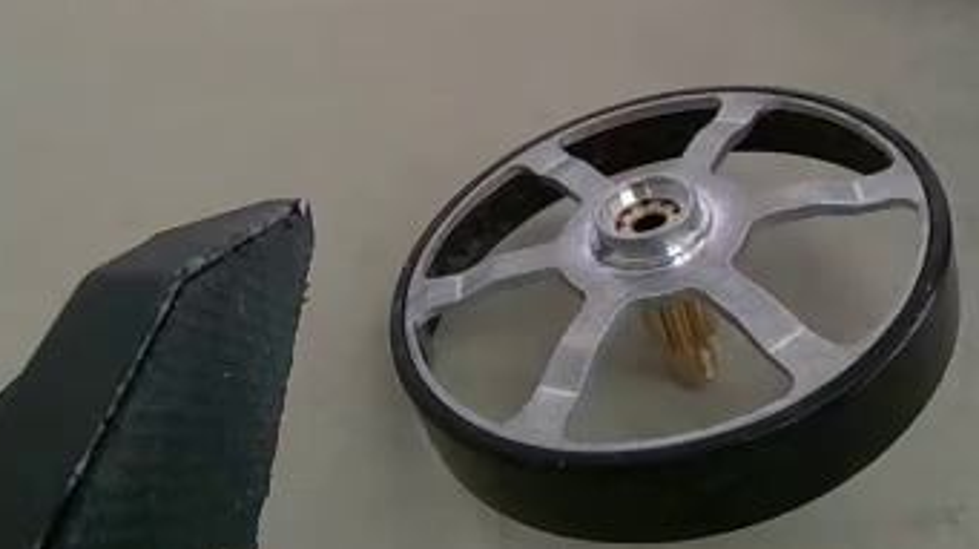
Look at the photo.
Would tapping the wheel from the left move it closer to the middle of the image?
no

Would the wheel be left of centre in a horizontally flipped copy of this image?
yes

